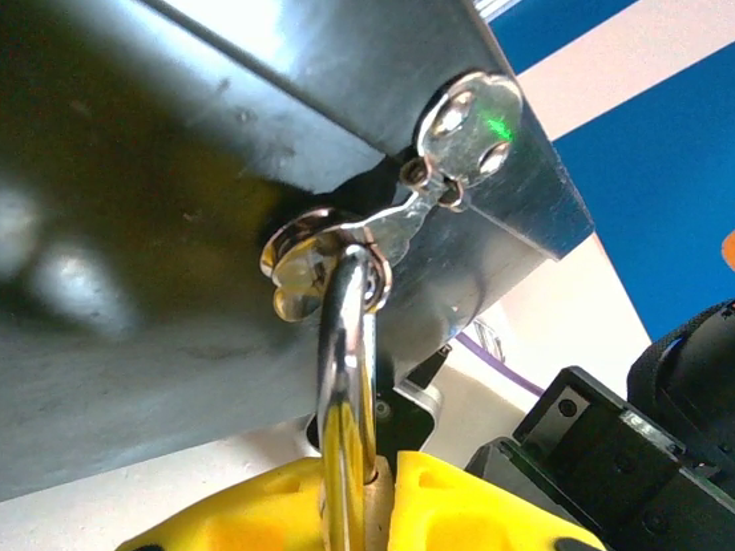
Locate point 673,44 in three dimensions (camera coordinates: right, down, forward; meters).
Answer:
(0.369, -0.279, 0.647)

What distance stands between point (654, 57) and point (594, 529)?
669 millimetres

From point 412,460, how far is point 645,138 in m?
0.677

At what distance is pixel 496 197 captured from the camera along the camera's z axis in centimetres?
10.2

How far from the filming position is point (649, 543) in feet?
0.480

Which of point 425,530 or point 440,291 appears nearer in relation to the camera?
point 425,530

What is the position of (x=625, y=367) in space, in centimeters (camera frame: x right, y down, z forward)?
(30.1, 10.7, 61.4)

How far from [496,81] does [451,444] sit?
155 mm

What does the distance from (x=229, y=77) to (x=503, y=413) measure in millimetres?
173

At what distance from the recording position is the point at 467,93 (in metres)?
0.072

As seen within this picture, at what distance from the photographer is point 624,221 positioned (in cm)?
64.1

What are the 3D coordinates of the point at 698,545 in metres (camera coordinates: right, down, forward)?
(0.089, 0.072, 0.139)

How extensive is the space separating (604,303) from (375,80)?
2.106 feet

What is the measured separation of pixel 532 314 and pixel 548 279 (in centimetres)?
4.8

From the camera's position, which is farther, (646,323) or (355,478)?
(646,323)

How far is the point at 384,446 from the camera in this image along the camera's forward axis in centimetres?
19.9

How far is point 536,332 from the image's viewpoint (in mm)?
663

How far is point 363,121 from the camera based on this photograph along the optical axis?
66 mm

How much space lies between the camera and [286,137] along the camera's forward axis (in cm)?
6.0

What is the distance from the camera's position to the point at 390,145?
0.072 m

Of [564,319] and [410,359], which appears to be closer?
[410,359]

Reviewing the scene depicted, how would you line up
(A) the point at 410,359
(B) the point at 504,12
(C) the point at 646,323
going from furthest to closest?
(B) the point at 504,12 → (C) the point at 646,323 → (A) the point at 410,359

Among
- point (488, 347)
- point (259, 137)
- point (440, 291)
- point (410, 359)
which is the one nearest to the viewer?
point (259, 137)
